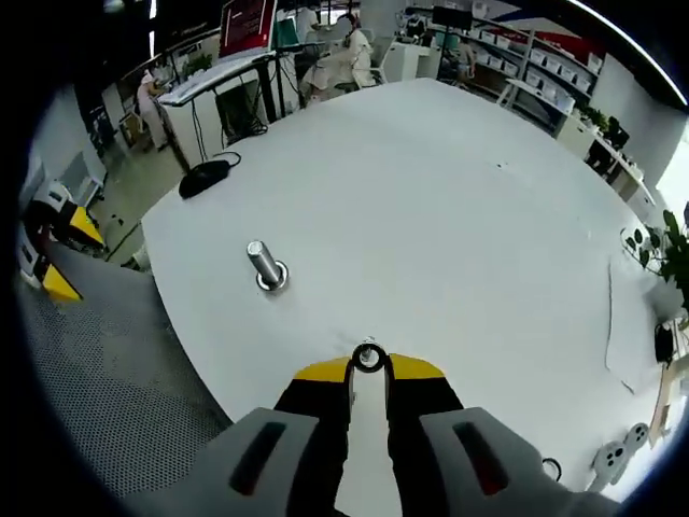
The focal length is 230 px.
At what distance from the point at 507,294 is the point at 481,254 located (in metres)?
0.06

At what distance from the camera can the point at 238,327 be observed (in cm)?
21.2

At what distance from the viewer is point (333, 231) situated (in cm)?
28.1

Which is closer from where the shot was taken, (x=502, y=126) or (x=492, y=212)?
(x=492, y=212)

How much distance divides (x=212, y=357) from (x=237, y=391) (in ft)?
0.16

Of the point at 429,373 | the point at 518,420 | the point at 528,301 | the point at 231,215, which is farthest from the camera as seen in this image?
the point at 231,215

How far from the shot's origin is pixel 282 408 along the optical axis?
6.4 centimetres

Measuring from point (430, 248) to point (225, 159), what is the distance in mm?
426

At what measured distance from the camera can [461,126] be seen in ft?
1.55

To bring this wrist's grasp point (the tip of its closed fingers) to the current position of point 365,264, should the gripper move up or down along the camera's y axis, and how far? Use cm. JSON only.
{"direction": "up", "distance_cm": 4.7}

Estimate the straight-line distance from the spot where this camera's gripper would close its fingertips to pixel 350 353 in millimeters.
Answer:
87

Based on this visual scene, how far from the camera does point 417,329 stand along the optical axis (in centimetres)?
21.8

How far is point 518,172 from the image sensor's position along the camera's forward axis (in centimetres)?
38.0

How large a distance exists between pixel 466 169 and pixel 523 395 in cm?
37.2

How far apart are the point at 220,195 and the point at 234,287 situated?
0.19m

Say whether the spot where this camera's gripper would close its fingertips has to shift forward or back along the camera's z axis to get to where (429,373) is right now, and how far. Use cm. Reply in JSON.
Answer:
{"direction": "back", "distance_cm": 4.2}

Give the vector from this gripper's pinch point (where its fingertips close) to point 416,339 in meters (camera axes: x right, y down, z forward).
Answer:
(0.045, 0.027, 0.084)

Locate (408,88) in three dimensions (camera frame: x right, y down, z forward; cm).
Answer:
(17.3, -59.8, 63.4)

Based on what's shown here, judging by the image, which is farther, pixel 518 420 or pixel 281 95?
pixel 281 95

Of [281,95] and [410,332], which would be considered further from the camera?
[281,95]

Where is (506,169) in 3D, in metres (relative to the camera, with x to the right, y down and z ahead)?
(0.308, -0.184, 0.381)

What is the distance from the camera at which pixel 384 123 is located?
0.45 metres

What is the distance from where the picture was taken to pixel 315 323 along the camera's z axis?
0.22 meters

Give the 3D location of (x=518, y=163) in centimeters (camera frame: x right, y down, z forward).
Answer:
(37.0, -22.0, 40.4)

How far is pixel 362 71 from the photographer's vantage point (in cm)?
163.2

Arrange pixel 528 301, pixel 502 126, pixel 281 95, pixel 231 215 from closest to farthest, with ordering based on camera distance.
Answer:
pixel 528 301
pixel 231 215
pixel 502 126
pixel 281 95

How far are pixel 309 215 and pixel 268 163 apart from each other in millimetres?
167
